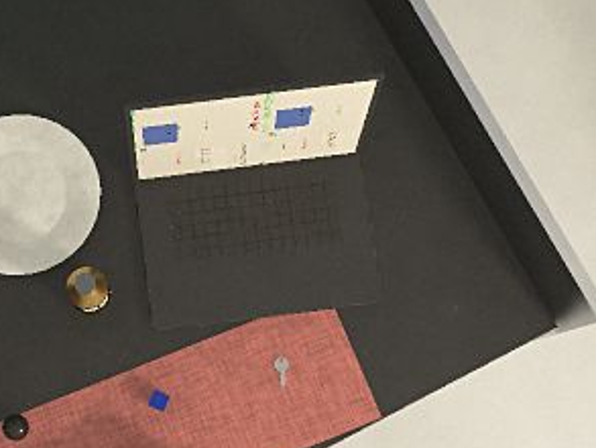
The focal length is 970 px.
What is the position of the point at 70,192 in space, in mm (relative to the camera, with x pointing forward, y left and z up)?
(1487, 353, 51)

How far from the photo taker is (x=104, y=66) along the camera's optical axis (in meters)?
1.55

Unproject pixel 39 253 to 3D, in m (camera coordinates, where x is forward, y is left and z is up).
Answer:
(1.453, 0.395, -0.043)

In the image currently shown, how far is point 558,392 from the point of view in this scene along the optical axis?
246.8 cm

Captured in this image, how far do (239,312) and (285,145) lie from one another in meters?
0.26

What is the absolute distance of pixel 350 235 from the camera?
4.996 ft

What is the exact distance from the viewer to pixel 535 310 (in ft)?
5.07

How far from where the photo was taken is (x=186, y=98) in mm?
1317

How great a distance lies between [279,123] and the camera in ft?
4.66

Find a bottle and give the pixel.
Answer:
(88,292)

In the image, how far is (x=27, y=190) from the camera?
148.1 centimetres

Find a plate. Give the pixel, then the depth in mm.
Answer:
(19, 194), 1477 mm

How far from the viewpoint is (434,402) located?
7.947ft

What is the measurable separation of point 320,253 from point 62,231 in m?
0.40
